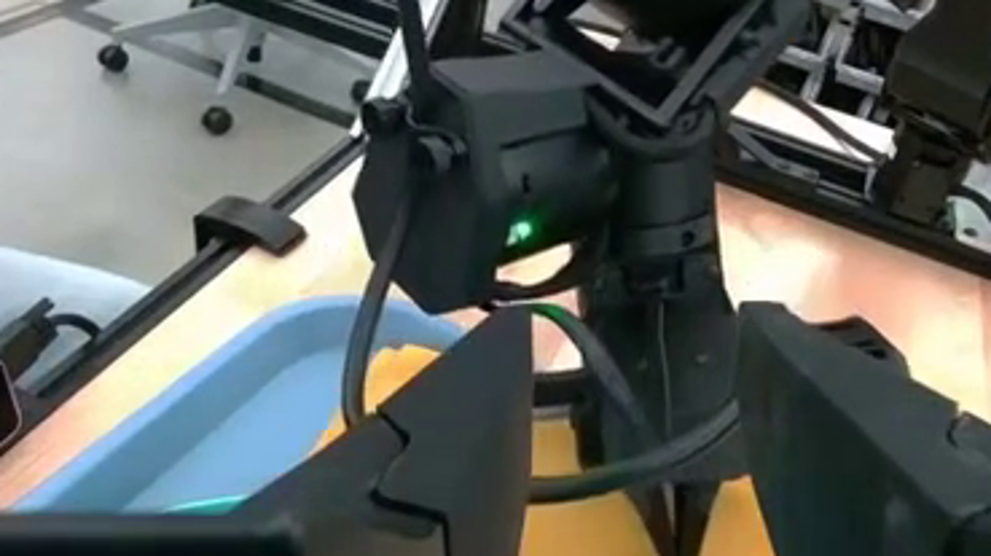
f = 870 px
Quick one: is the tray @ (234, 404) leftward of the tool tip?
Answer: Yes
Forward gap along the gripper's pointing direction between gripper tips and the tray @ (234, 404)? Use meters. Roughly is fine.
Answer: Roughly 0.24 m
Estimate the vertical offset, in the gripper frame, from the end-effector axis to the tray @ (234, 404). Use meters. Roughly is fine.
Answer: Down 0.18 m
